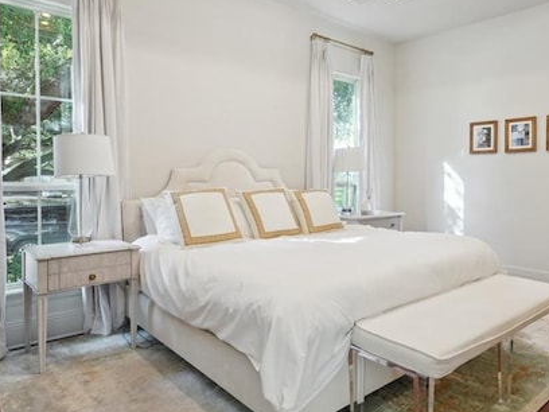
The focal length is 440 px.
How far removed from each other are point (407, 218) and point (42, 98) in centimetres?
440

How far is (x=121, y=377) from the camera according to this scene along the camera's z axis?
2.81m

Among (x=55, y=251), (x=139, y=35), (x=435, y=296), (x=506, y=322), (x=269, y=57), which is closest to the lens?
(x=506, y=322)

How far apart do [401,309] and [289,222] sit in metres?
1.59

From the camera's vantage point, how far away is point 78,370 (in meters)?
2.92

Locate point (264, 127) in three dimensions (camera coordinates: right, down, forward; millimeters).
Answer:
(-93, -828, 4598)

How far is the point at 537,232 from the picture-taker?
450cm

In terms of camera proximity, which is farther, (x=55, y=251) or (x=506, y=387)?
(x=55, y=251)

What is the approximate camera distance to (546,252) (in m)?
4.43

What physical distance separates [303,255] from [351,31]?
3656 millimetres

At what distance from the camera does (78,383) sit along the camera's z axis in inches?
108

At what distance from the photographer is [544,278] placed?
14.6ft

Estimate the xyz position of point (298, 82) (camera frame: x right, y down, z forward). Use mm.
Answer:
(272, -1375, 4831)

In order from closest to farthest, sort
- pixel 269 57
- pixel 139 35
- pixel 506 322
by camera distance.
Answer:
pixel 506 322 → pixel 139 35 → pixel 269 57

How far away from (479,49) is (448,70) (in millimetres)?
455

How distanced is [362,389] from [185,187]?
2.38m

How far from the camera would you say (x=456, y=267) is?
272cm

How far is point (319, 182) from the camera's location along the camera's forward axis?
4.94 metres

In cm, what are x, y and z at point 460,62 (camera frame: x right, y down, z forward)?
(229, -176, 510)

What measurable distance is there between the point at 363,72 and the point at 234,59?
188 centimetres

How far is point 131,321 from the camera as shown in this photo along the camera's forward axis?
3.25 meters

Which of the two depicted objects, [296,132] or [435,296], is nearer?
[435,296]

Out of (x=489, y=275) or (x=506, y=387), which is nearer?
(x=506, y=387)
